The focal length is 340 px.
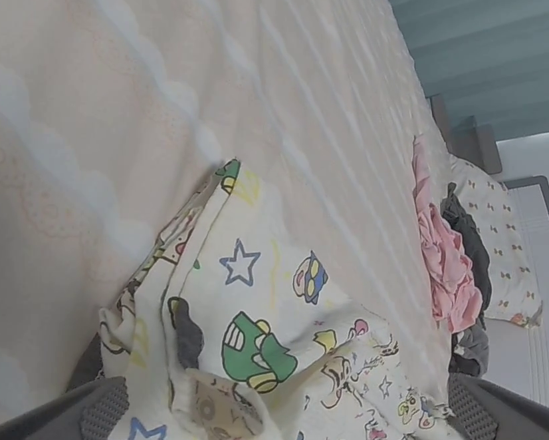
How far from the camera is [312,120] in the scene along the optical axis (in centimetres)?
32.3

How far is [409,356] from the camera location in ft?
1.581

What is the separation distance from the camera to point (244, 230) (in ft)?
0.580

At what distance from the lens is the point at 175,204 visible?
6.79 inches

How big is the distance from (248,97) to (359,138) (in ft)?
0.779

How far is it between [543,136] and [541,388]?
130.1cm

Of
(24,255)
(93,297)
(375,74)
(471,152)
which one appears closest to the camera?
(24,255)

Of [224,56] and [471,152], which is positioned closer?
[224,56]

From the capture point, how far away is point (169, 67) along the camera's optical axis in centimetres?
17.8

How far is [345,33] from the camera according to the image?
1.577 feet

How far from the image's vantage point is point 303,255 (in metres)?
0.232

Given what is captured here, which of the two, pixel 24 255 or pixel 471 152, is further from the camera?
pixel 471 152

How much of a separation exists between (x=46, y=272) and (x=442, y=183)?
3.756 feet

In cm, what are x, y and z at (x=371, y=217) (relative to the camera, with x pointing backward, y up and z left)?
(-42.4, 0.3, -12.1)

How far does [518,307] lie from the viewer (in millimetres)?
1034

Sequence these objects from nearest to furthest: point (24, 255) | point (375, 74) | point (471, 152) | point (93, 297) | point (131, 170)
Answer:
point (24, 255), point (93, 297), point (131, 170), point (375, 74), point (471, 152)

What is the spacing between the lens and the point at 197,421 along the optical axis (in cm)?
12.7

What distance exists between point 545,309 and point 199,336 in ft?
4.611

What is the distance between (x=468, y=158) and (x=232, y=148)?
5.588 ft

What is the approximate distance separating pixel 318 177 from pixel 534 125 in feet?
6.067

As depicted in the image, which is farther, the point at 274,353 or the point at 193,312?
the point at 274,353

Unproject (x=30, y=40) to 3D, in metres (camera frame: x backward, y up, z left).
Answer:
(-0.114, 0.073, 0.101)

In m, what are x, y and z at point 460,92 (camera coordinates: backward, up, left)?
(-1.542, 0.645, -0.940)
